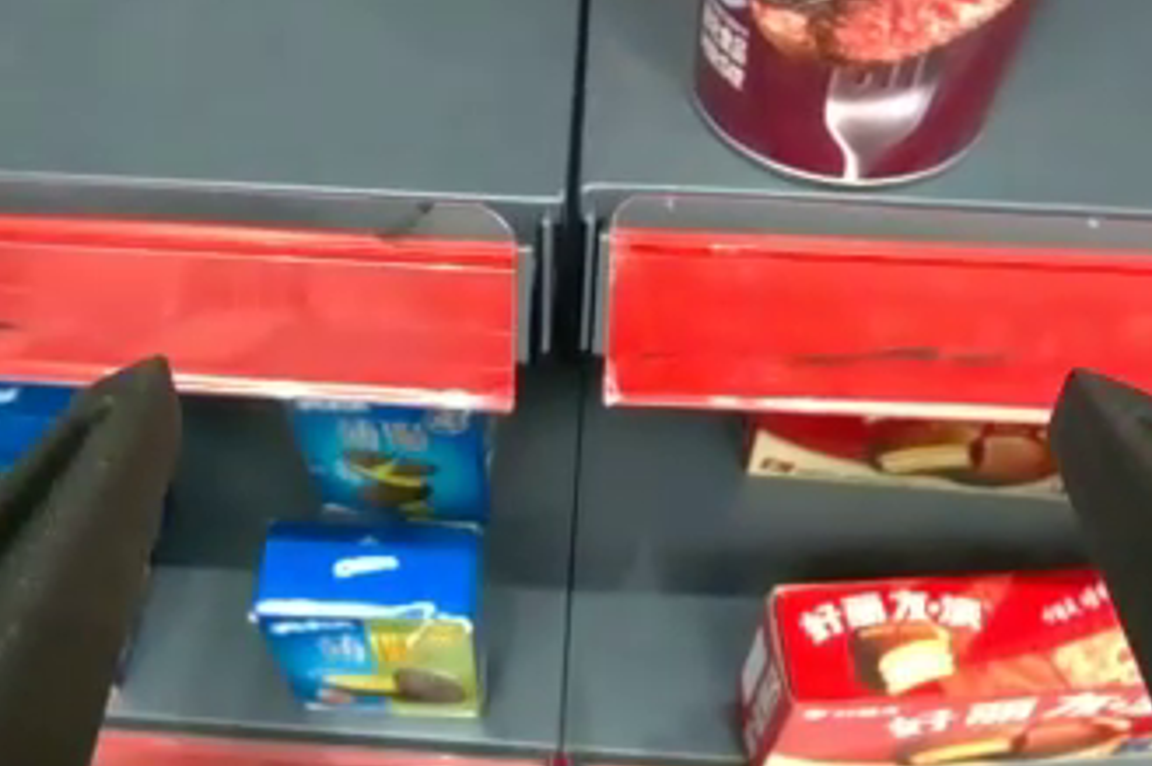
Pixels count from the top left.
What gripper opening do I need for the dark blue cracker box @ column 362, row 610 in centimeters?
Answer:
9.1 cm
So how far is the red box @ column 915, row 669 from the dark blue cracker box @ column 362, row 610 in centimeters?
Answer:
23.1 cm
